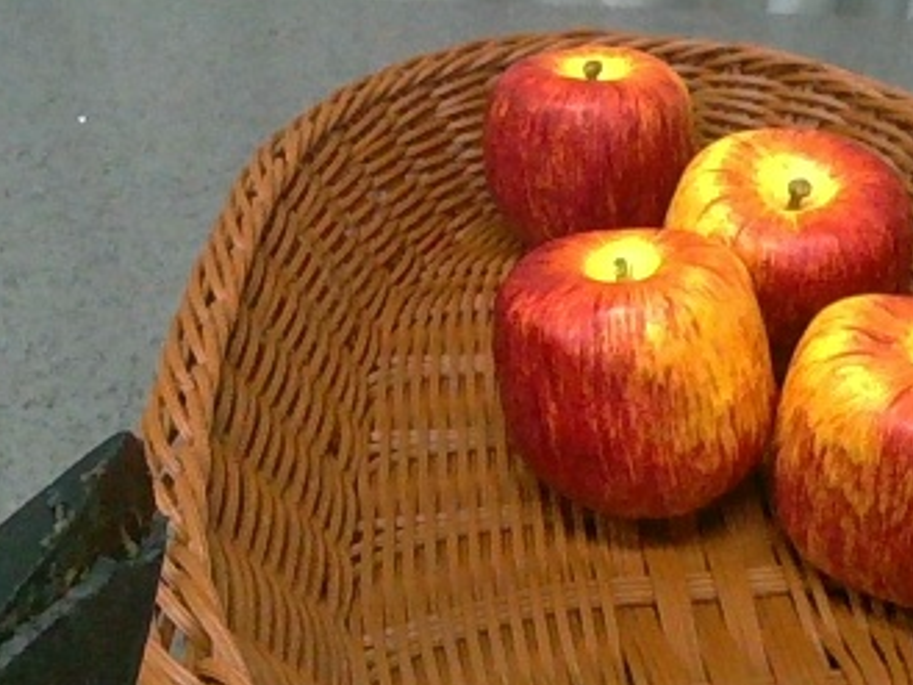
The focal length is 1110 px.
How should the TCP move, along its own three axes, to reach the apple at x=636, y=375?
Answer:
2.3 cm right; 8.7 cm down; 12.0 cm forward
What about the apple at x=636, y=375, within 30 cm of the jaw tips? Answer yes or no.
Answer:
yes
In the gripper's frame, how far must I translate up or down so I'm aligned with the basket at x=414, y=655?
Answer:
13.7 cm down
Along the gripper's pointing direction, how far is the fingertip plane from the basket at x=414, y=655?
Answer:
approximately 8.5 cm
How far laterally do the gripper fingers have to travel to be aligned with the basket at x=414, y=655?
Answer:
2.7 cm left
